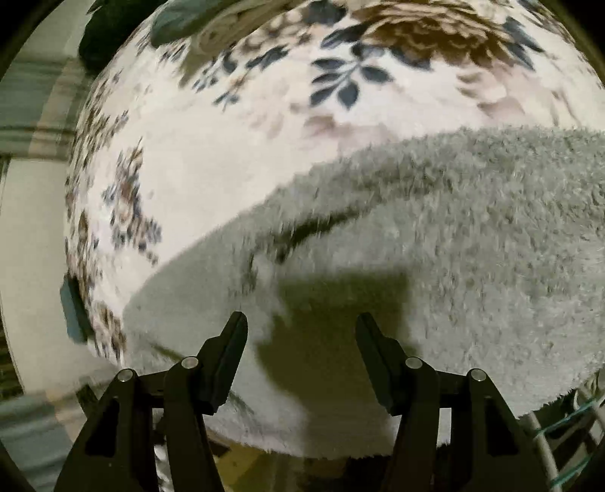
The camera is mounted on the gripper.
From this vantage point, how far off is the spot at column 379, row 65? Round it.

6 inches

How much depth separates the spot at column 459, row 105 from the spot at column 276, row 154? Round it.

3 inches

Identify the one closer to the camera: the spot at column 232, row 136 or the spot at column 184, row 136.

The spot at column 232, row 136

